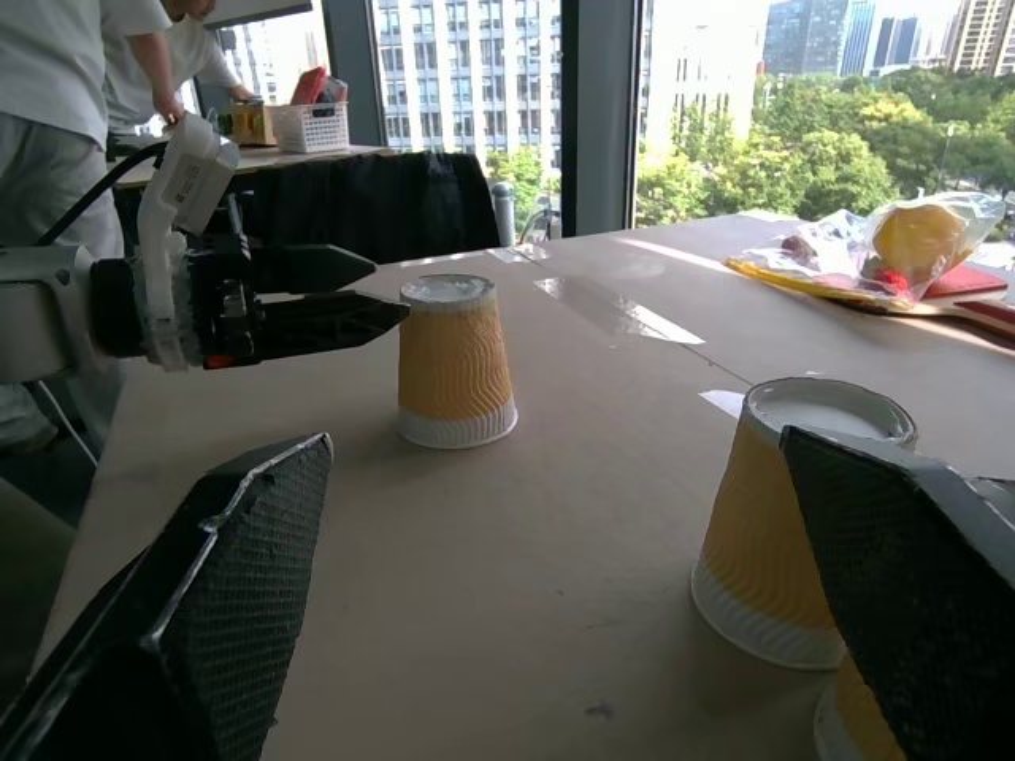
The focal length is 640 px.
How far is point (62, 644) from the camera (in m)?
0.059
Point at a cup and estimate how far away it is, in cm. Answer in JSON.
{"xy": [455, 395], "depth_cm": 35.5}
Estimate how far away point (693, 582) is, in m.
0.257
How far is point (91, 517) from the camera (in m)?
0.314
